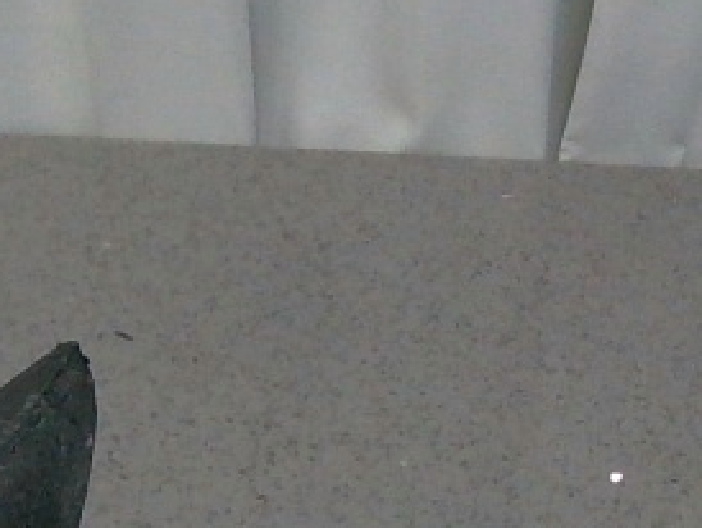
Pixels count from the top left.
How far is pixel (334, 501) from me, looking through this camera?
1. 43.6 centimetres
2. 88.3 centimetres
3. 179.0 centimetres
1
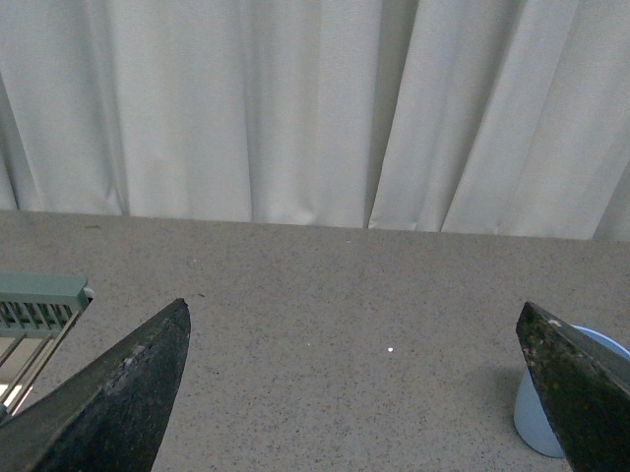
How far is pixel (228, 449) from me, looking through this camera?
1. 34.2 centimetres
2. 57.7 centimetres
1
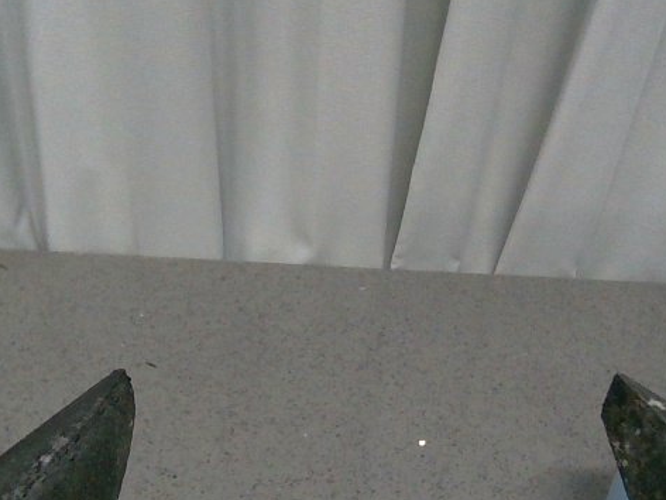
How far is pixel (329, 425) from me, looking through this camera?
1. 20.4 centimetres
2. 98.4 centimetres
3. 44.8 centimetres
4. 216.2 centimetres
3
